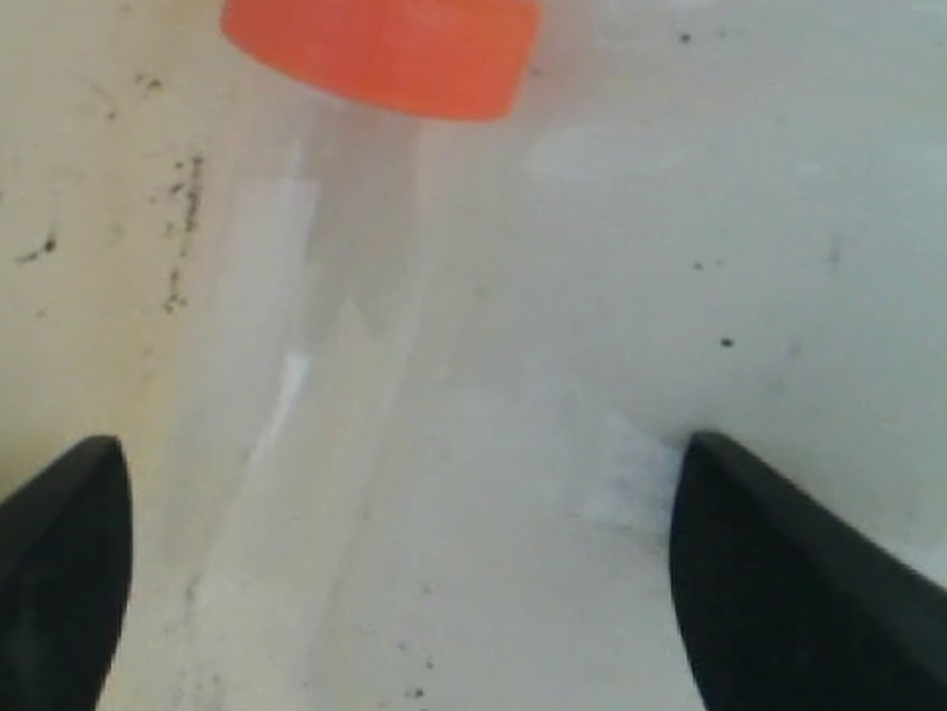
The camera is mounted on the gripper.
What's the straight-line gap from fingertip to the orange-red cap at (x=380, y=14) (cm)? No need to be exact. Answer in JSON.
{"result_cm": 6}

